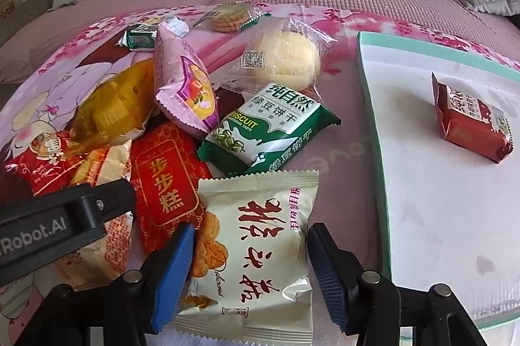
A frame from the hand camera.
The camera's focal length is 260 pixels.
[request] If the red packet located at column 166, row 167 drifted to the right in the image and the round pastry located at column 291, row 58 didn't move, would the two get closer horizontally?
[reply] yes
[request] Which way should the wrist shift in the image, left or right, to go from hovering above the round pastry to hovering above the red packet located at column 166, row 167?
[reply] left
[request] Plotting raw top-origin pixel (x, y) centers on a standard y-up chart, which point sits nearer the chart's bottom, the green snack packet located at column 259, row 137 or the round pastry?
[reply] the round pastry
